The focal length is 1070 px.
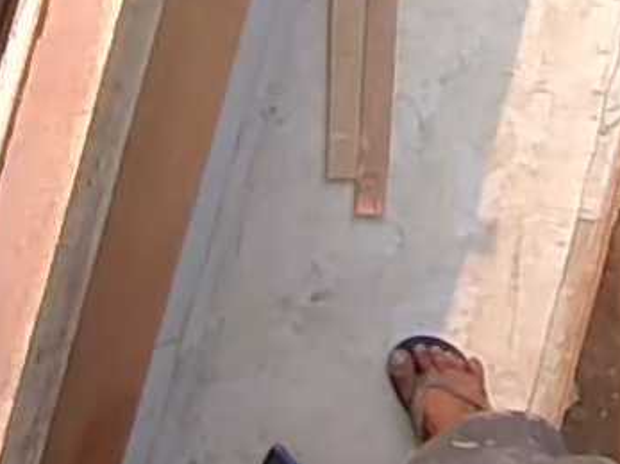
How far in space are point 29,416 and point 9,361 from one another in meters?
0.040

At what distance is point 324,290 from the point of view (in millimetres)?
1377

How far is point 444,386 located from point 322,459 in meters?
0.190

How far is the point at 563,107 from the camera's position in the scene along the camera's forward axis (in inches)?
52.45

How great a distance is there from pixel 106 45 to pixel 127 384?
1.109ft

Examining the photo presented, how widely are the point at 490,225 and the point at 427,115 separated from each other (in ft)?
0.531

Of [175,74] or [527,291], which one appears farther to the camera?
[527,291]

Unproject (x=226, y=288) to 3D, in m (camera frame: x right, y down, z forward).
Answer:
(-0.103, 0.072, 1.369)

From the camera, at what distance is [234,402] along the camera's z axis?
139.5 cm

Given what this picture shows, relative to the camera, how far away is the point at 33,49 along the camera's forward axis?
48.8 centimetres

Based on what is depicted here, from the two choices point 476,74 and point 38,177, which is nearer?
point 38,177

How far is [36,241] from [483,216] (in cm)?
92.9

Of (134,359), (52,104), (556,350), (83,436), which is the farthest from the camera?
(556,350)

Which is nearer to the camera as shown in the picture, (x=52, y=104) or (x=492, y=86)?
(x=52, y=104)

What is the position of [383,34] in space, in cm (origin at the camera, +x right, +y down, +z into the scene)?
(9.5, -25.0, 135.4)

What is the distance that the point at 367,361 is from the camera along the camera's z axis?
1.372m

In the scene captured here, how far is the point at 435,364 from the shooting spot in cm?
131.5

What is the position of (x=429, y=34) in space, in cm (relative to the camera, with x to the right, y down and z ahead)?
(15.4, -25.1, 135.3)

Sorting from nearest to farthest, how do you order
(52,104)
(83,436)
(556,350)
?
(52,104)
(83,436)
(556,350)

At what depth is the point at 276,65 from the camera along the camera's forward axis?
4.411ft

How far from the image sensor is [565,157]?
1331 mm

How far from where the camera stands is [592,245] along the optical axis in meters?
1.336

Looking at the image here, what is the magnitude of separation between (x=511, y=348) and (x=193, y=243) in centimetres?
41.9
